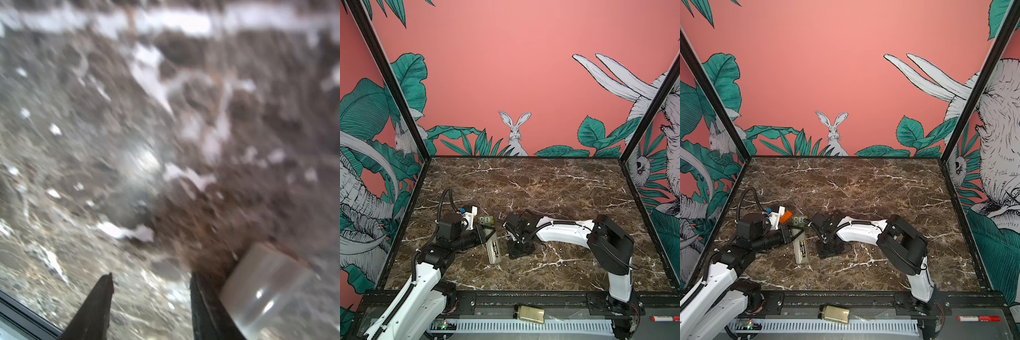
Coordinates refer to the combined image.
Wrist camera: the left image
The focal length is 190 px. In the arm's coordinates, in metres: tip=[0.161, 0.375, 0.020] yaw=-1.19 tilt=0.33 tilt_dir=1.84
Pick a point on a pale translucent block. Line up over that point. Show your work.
Pale translucent block: pixel (263, 282)
Going straight down, the gripper lands at: (153, 270)
Error right in the image ≈ 0.048 m
Error up in the image ≈ 0.016 m (measured in the arm's xy plane; from this camera angle, the point appears below the landing spot)
Image right, in the arm's axes = (cos(yaw), sin(yaw)) = (cos(-1.19), sin(-1.19)) = (0.372, -0.928)
Image up, in the arm's axes = (-sin(yaw), cos(yaw)) = (0.928, 0.372)
Move = error right × image right + error up × image up = 0.048 × (0.372, -0.928) + 0.016 × (0.928, 0.372) = (0.033, -0.039) m
New position = tip + move = (0.161, 0.375) + (0.033, -0.039) = (0.194, 0.336) m
Distance to move = √(0.033² + (-0.039)²) = 0.051 m
Lined up before the move (within 0.02 m)? 0.051 ≥ 0.02, so no
